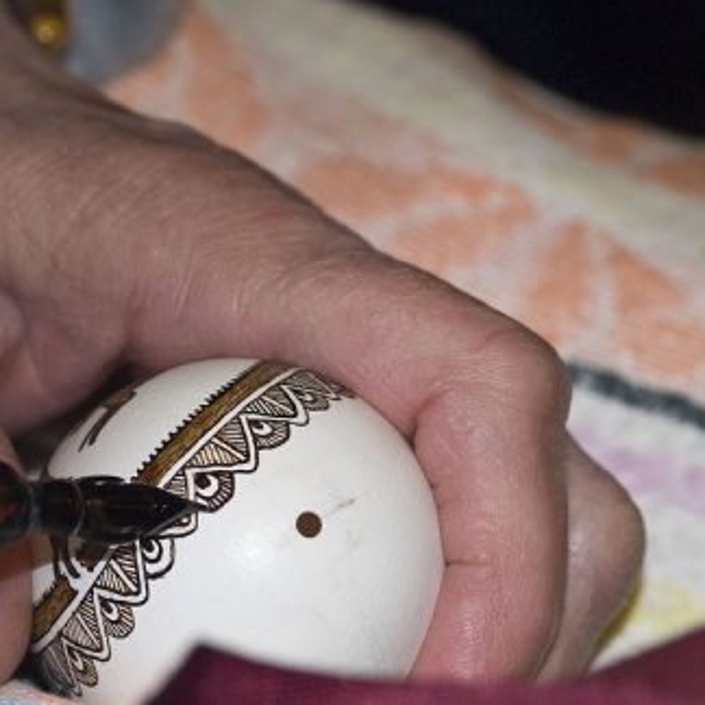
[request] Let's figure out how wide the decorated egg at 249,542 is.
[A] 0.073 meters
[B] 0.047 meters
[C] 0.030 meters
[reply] B
